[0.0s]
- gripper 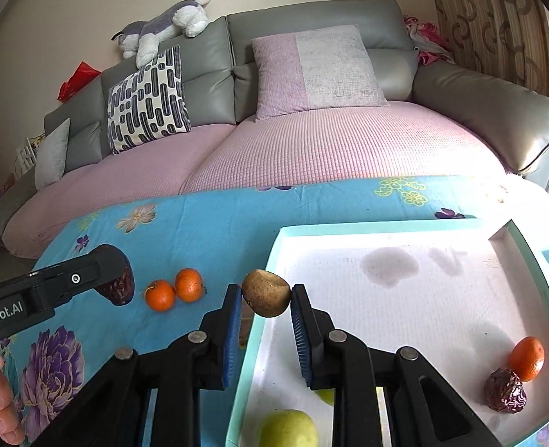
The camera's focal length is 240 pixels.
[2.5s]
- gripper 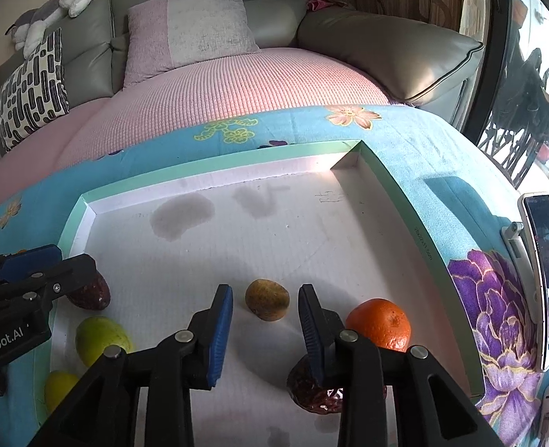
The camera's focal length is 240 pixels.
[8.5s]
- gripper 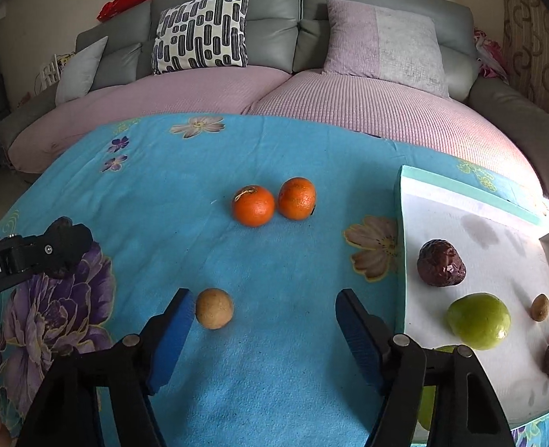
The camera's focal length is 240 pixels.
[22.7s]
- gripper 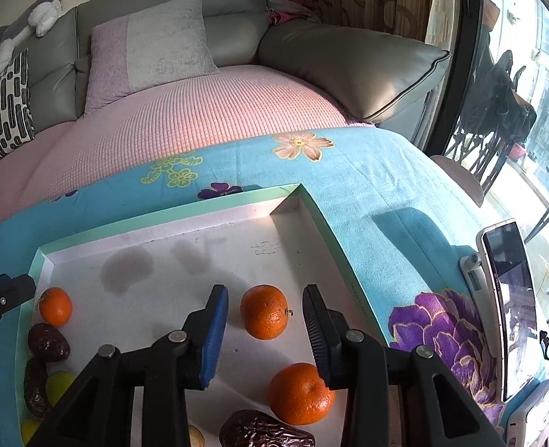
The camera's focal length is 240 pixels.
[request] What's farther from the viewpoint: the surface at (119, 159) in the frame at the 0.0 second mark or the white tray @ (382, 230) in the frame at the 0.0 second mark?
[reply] surface at (119, 159) in the frame at the 0.0 second mark
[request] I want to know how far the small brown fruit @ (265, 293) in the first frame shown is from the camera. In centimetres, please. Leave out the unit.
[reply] 11.6
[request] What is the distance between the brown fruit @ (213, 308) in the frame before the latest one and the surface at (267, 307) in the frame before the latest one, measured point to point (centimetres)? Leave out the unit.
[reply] 3.7
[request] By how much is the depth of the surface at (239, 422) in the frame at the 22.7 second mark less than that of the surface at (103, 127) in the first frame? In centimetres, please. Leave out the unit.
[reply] 89.4
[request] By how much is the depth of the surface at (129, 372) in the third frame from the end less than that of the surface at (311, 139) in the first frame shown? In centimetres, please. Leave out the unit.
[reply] 42.1
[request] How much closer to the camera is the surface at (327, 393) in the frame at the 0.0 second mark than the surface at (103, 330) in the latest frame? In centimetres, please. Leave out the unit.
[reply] 2.3
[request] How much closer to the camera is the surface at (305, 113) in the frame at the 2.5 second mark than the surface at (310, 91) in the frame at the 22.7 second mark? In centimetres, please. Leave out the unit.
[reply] 15.0
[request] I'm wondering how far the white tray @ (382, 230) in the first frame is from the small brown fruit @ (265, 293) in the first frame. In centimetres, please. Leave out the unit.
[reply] 16.6
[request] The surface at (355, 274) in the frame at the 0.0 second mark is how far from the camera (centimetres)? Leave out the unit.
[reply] 22.1
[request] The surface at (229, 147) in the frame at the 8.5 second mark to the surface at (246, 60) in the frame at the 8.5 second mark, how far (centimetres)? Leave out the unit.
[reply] 62.3
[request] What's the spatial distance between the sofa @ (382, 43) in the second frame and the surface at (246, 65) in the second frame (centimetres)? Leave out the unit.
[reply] 31.8
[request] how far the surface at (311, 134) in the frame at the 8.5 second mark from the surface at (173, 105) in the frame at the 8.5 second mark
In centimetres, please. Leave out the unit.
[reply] 34.5
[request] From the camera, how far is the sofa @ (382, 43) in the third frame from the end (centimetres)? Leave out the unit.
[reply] 38.7
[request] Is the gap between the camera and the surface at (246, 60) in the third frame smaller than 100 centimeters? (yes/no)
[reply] yes
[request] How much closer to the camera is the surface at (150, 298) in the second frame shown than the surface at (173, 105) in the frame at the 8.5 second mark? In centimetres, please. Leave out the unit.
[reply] 30.5
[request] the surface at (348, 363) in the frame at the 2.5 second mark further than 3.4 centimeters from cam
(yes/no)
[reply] yes
